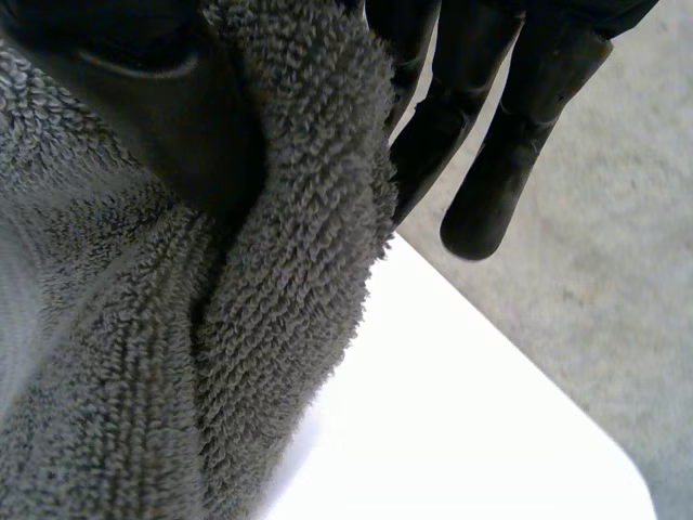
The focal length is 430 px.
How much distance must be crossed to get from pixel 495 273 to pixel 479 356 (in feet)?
0.458

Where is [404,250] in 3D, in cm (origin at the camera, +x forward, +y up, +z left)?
(63.5, 0.8, -9.2)

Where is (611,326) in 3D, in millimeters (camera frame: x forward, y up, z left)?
(571, -95, -363)

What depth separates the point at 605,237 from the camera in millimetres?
553

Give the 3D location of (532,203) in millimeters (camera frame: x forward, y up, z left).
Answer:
(585, 73, -261)

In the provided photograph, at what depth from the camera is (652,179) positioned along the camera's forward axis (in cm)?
51.9

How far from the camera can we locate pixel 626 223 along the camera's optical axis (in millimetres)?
540

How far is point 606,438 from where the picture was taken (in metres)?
0.590

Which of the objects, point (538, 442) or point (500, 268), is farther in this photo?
point (500, 268)

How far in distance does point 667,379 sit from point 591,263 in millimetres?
178

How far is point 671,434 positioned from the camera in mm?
564

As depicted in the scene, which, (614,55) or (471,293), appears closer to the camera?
(614,55)

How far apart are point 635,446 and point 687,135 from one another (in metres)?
0.416

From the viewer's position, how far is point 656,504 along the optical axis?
589 mm

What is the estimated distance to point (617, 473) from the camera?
534mm

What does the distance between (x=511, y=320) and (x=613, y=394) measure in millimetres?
165

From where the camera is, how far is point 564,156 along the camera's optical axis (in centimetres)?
55.5

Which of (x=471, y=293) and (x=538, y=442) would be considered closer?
(x=538, y=442)

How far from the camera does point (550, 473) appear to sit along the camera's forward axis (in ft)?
1.495

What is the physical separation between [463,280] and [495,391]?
18.7 centimetres

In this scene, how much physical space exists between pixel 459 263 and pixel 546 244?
4.84 inches
